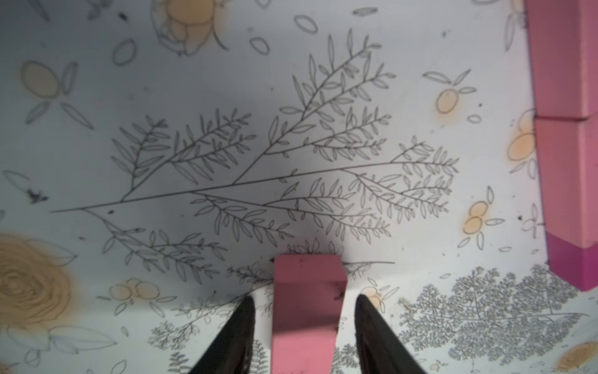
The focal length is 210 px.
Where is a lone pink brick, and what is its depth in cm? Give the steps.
Pixel: (306, 323)
Edges: (273, 313), (339, 315)
Apparent span = √((339 − 273)² + (315 − 313)²) = 66 px
Actual span ≈ 2.8 cm
Distance = focal length × actual span / apparent span = 210 × 2.8 / 66 = 8.9 cm
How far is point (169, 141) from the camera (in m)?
0.071
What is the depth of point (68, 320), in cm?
9.0
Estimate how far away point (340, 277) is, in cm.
8.4
